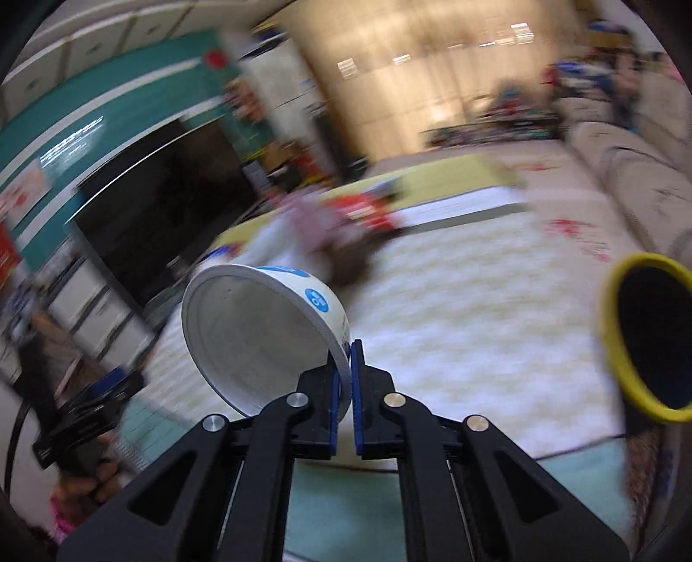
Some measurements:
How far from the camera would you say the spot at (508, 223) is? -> Estimated at 10.7 inches.
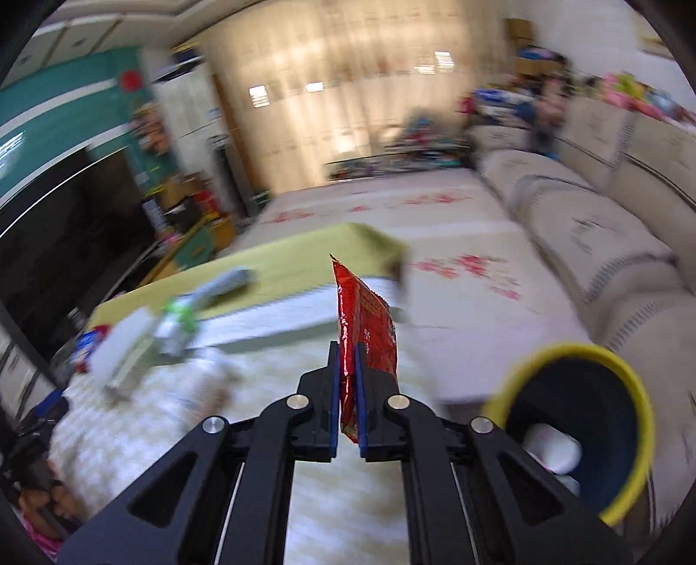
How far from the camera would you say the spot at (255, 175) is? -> Estimated at 100.7 inches.
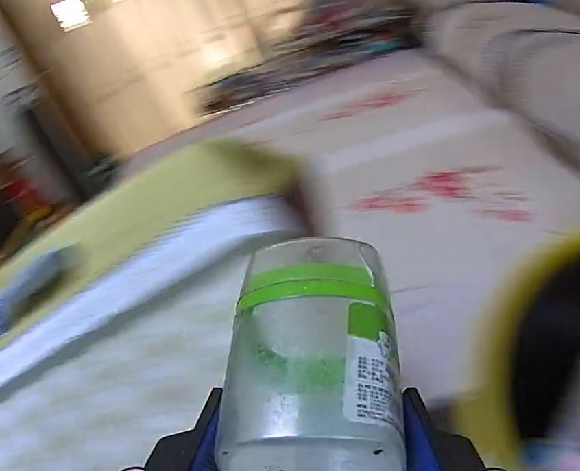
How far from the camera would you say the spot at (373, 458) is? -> Estimated at 3.4 inches.
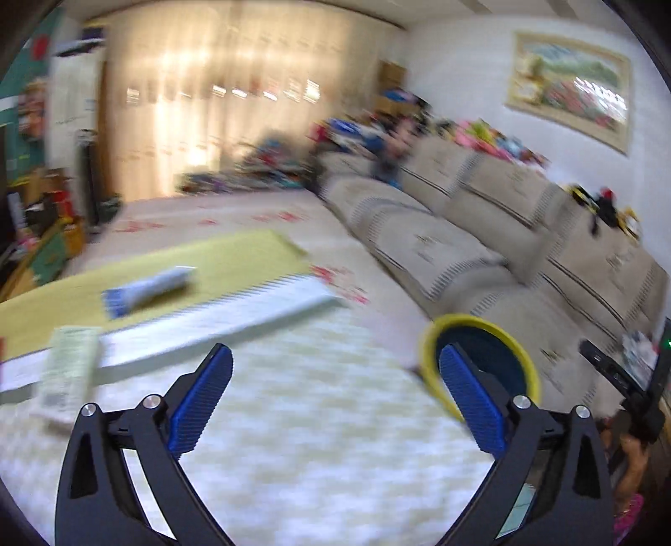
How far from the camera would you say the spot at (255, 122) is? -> Estimated at 87.6 inches.
